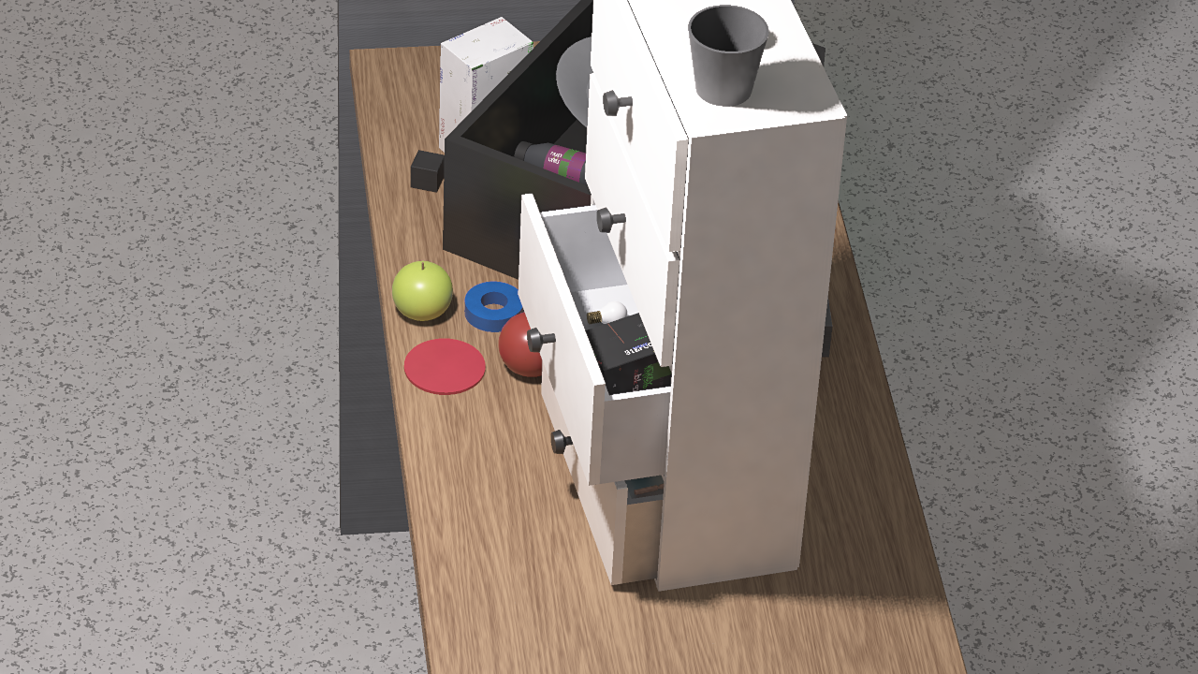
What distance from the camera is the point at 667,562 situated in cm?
418.2

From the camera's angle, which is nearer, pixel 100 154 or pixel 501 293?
pixel 501 293

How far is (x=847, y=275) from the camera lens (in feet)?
15.173

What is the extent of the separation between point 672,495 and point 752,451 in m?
0.098

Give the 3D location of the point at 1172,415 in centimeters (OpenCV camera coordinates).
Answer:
(86.8, 11.8, 582.8)

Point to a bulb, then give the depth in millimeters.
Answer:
[607, 314], 4266 millimeters

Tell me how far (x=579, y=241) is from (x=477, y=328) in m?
0.289

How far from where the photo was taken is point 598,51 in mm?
4085

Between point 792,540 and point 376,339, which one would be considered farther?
point 376,339

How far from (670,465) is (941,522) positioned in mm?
1607

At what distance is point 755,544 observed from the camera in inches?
165.33

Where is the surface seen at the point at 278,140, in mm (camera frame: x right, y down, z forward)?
(-520, -318, 6238)

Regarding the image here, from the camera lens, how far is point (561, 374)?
4.151 meters

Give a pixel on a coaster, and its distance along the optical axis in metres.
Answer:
[445, 366], 4.466 metres

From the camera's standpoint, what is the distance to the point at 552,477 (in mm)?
4338

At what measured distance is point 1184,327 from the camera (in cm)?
598.3

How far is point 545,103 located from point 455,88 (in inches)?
4.52

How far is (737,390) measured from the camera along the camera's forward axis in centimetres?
403.8

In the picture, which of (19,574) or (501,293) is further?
(19,574)
